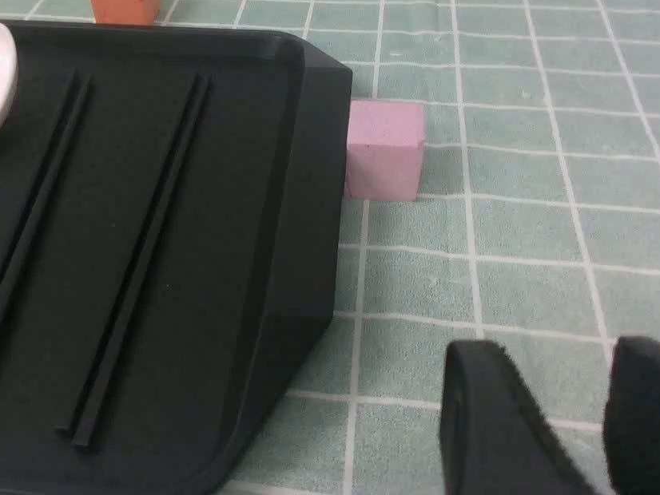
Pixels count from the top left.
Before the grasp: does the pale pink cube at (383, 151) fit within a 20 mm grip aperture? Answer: no
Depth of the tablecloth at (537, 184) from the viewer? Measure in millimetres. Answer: 376 mm
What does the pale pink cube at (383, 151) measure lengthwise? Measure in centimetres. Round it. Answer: 5 cm
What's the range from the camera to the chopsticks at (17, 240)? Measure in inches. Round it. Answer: 14 in
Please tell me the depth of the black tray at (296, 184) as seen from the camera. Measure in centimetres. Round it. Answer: 33 cm
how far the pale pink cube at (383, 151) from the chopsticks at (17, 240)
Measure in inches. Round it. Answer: 7 in
